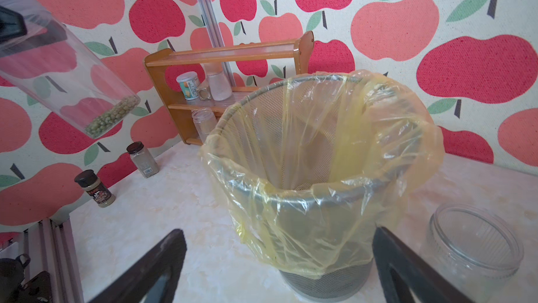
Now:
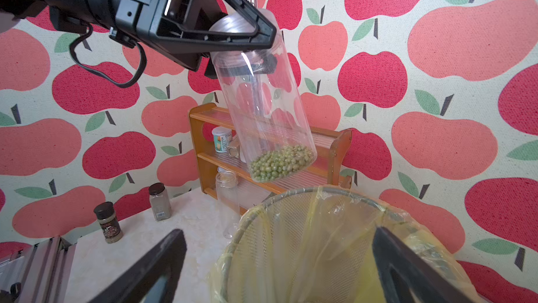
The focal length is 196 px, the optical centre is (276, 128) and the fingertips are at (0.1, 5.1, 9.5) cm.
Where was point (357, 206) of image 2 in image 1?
[324, 84]
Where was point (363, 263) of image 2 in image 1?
[336, 135]
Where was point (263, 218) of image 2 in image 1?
[242, 113]
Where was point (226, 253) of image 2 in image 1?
[213, 134]
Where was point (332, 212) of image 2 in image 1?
[304, 99]
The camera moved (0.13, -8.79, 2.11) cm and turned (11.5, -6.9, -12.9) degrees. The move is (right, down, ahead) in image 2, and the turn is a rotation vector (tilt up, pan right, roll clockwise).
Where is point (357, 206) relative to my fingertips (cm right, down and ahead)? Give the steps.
Same point in image 1: (324, 84)
Lens distortion: small, but non-square pixels can throw off triangulation
Depth ≈ 28.8 cm
Right of the camera ≈ 12.0 cm
Down from the camera ≈ 10.7 cm
Offset = (right, down, depth) − fingertips = (12.0, 10.7, 28.8) − (0.1, 5.1, 9.5) = (11.9, 5.6, 19.3) cm
Between the fingers? no
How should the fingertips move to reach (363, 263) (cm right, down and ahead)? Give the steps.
Same point in image 1: (336, 135)
Lens distortion: small, but non-square pixels can throw off triangulation
Depth ≈ 28.8 cm
Right of the camera ≈ 12.7 cm
Down from the camera ≈ 18.5 cm
Offset = (right, down, depth) − fingertips = (12.7, 18.5, 28.8) − (0.1, 5.1, 9.5) = (12.6, 13.4, 19.3) cm
Between the fingers? no
